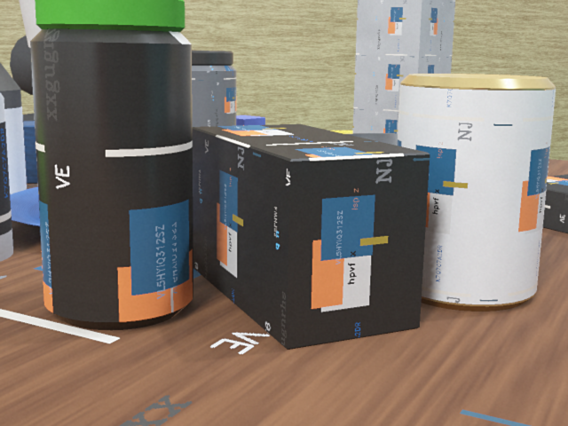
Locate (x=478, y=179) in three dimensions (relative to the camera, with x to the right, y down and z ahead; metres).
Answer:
(0.089, -0.015, 0.342)

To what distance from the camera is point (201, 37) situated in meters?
2.973

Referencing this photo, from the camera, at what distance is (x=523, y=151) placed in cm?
34.2

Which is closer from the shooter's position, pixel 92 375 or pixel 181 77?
pixel 92 375

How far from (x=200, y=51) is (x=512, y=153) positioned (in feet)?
1.549

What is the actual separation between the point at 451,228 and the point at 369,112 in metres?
0.410

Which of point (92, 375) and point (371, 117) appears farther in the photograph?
point (371, 117)

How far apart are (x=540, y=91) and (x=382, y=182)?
9.1 centimetres

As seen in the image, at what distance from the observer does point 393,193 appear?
1.033 feet

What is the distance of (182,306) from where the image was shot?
1.114 ft

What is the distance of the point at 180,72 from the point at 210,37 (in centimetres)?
275.8

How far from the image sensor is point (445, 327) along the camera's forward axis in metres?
0.339

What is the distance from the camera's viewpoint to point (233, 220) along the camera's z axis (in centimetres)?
35.4

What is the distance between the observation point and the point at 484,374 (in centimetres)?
29.0

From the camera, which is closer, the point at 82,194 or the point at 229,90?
the point at 82,194

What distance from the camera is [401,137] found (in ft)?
1.208

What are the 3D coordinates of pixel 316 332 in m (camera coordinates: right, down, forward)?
(0.014, 0.050, 0.313)
